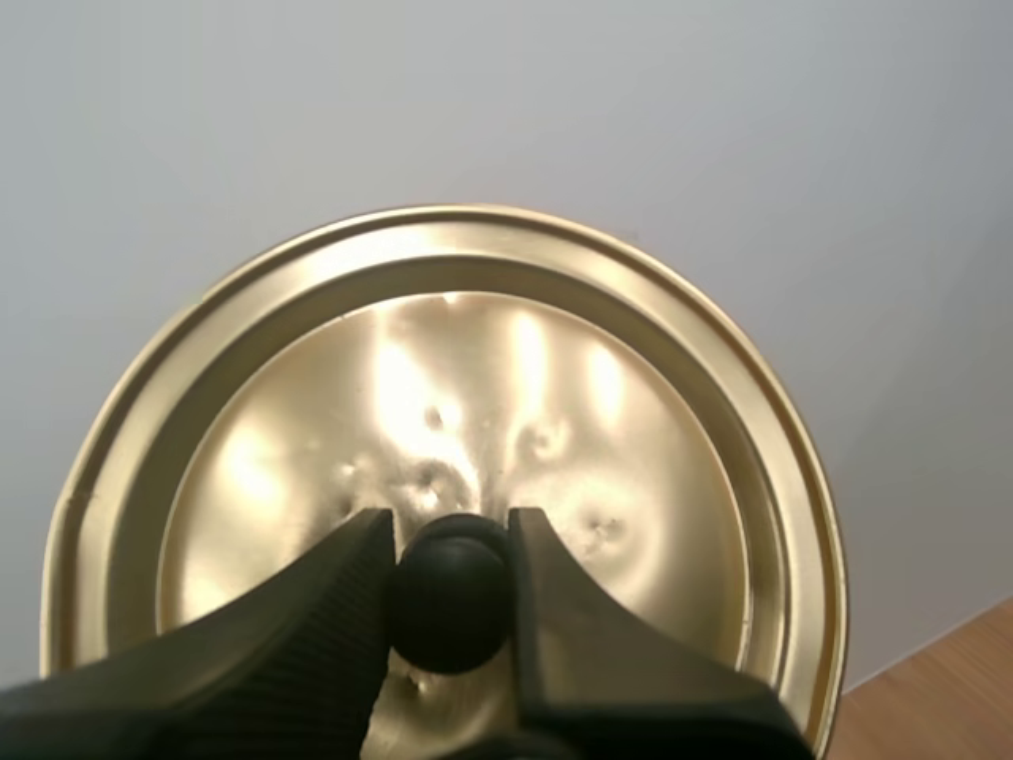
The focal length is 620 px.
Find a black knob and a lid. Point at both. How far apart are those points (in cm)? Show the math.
Black knob: at (451, 589), depth ~ 11.2 cm
Lid: at (486, 360), depth ~ 14.8 cm
Offset across the image ~ 4.3 cm
Depth offset = 14.8 - 11.2 = 3.6 cm
Total distance = sqrt(offset across the image**2 + depth offset**2) = sqrt(4.3**2 + 3.6**2) = 5.6 cm
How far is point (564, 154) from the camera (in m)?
0.342
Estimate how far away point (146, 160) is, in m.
0.296
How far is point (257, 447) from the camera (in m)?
0.144
